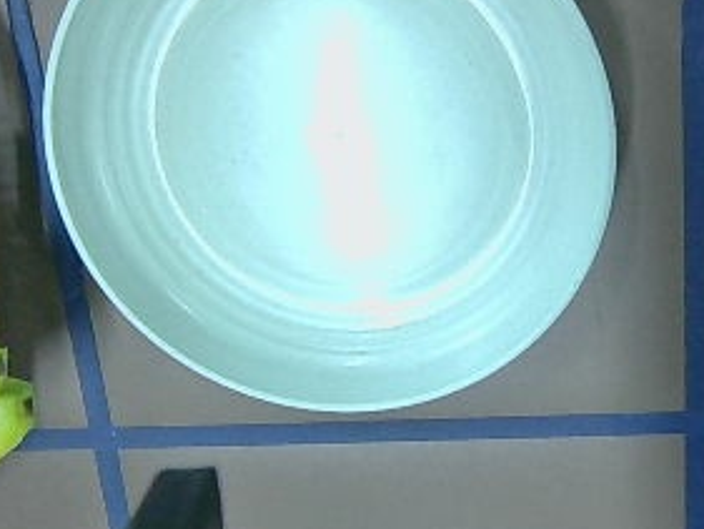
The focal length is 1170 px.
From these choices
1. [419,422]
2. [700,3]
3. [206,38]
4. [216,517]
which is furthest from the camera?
[419,422]

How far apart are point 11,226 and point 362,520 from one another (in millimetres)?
180

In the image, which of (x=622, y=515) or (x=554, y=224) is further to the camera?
(x=622, y=515)

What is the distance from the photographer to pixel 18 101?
17.33 inches

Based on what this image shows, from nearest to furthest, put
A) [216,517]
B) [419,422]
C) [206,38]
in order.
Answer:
1. [216,517]
2. [206,38]
3. [419,422]

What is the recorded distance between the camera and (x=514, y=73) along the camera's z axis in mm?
394

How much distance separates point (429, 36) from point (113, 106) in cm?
11.3

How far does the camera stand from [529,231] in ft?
1.345

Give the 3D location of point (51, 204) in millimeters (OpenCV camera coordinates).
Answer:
(-112, -23, 454)

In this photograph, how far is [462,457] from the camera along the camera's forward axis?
18.40 inches

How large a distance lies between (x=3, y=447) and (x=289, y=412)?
0.349 ft

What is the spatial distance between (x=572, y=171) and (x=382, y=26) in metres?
0.082

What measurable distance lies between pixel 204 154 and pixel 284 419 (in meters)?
0.115

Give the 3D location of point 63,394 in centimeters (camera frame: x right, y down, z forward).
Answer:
(-11.3, 5.1, 48.6)

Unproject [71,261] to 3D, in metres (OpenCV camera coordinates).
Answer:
(-0.106, -0.001, 0.462)

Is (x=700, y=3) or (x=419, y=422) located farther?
(x=419, y=422)

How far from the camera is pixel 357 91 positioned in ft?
1.341

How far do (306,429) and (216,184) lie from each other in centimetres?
10.9

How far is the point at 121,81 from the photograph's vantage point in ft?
1.363

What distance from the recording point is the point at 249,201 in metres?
0.431

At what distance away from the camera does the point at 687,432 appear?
44.7 centimetres

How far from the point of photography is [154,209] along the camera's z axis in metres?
0.434
